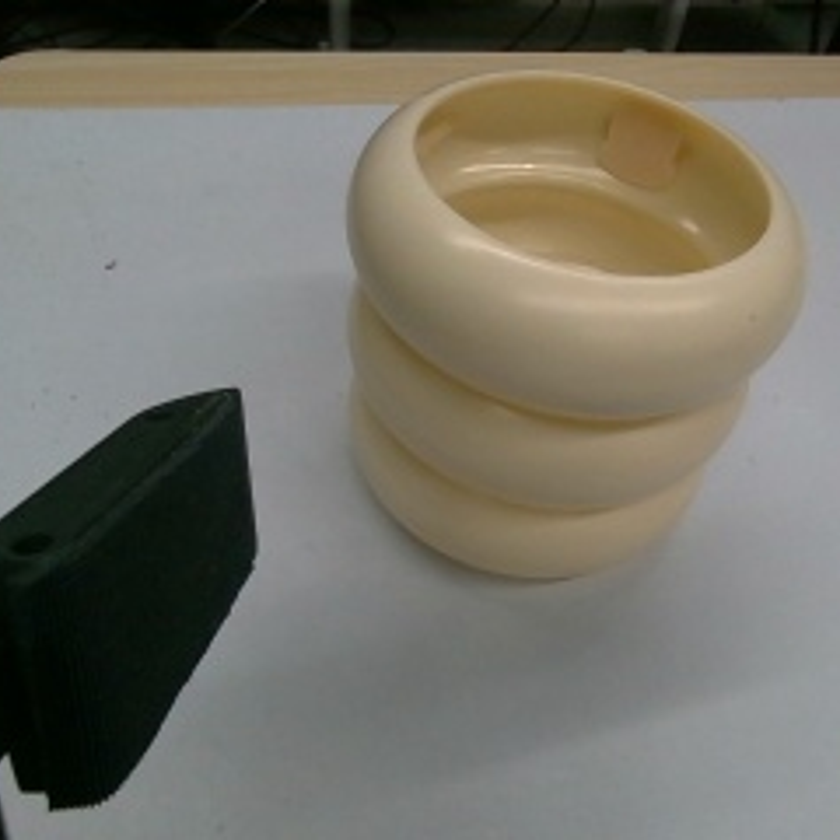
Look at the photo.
Q: Could you tell me whether the cream bowl-like container would fit into a gap 40 mm wide? Reply YES or NO.
A: NO
Q: Estimate how far from the lens the cream bowl-like container is. A rough figure will do.
A: Its depth is about 216 mm.
